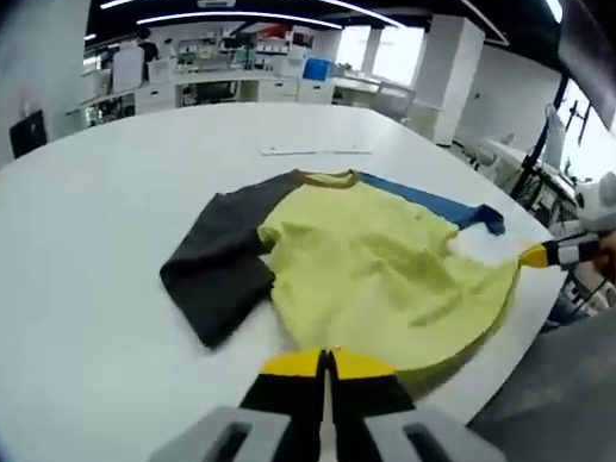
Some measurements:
Check: the spot at [154, 204] nearer than 20 cm to camera?
Options: No | Yes
No
From this vantage point, how far off is the shirt seen at [373, 268]?
Options: 50.3 cm | 28.9 cm
28.9 cm
What distance is the spot at [323, 43] from the camera at?
Options: 254.5 cm | 121.0 cm | 535.3 cm
535.3 cm
Tell me the depth offset from the spot at [168, 167] to the spot at [384, 99].
Options: 205.9 cm | 439.6 cm
205.9 cm
How far away from the viewer does the spot at [129, 131] sit?
Options: 64.2 cm | 354.5 cm | 200.6 cm | 113.5 cm
64.2 cm
depth check: the spot at [390, 236] vs the spot at [456, 303], which is farther
Options: the spot at [456, 303] | the spot at [390, 236]
the spot at [390, 236]
